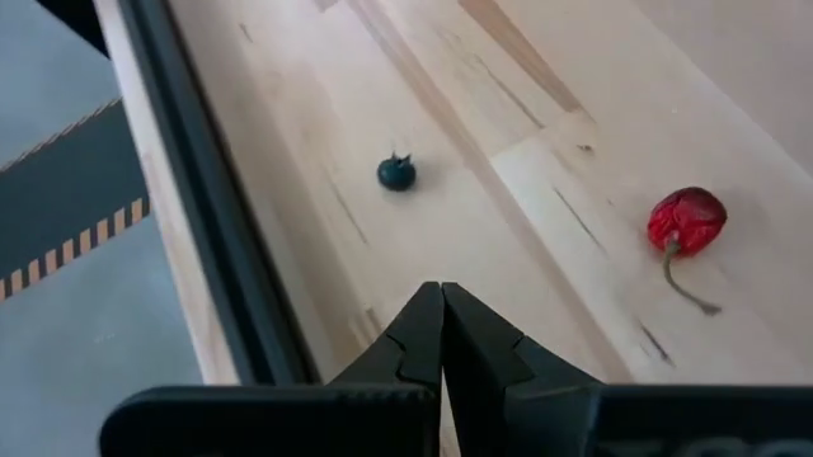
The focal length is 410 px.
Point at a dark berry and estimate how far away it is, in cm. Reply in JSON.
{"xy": [396, 172], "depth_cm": 16.0}
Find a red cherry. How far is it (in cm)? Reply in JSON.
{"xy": [687, 218], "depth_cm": 12.8}
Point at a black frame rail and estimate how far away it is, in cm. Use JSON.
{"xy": [203, 191], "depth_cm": 16.8}
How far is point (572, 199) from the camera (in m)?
0.152
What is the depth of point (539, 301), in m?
0.144
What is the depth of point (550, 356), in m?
0.067
